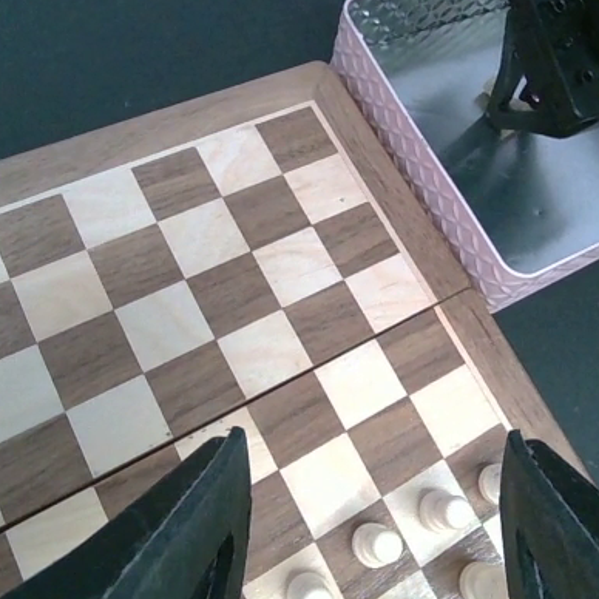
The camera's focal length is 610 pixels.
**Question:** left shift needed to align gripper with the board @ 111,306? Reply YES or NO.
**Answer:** YES

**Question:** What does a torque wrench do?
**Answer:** It tightens a bolt or nut to a set amount of turning force.

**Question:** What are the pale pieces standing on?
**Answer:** The checkered board

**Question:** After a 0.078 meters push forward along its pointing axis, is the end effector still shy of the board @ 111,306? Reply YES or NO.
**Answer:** YES

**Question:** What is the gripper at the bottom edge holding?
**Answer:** Nothing that can be seen

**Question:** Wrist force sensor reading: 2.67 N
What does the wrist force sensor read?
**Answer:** 2.67 N

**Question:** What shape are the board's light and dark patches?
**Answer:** They are squares.

